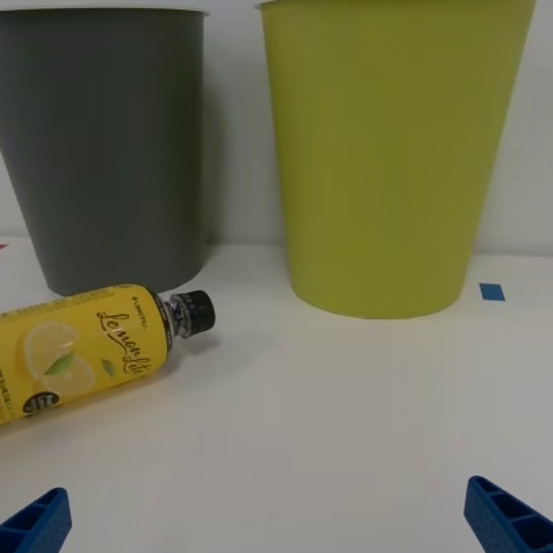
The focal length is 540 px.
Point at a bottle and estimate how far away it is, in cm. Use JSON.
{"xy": [4, 367], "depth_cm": 29.6}
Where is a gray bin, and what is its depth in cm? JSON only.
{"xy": [99, 141], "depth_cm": 41.4}
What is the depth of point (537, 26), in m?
0.463
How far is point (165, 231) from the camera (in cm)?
48.0
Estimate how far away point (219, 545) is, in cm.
24.4
